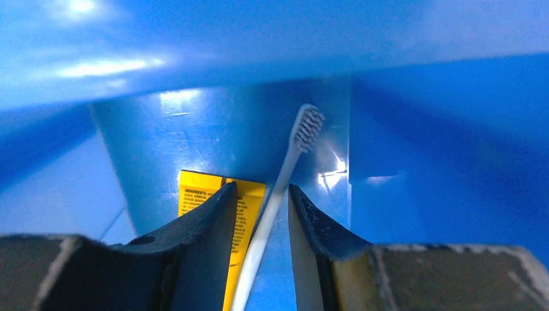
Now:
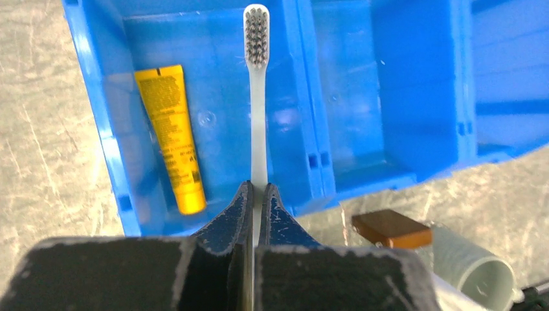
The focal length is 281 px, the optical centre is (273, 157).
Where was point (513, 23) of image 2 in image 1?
out of view
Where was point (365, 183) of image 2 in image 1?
out of view
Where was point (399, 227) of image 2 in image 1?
out of view
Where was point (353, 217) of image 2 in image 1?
out of view
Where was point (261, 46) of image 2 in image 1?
moved
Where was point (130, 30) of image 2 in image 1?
[90, 108]
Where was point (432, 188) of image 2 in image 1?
out of view
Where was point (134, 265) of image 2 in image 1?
on the gripper
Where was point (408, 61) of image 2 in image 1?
out of view
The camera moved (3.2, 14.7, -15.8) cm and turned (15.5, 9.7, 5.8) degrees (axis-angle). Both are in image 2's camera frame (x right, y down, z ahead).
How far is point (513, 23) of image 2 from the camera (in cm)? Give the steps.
Same point in image 1: out of view, so can't triangulate
Estimated depth ≈ 33.3 cm
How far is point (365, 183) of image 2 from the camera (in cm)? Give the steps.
Same point in image 1: out of view, so can't triangulate
Estimated depth ≈ 31.5 cm
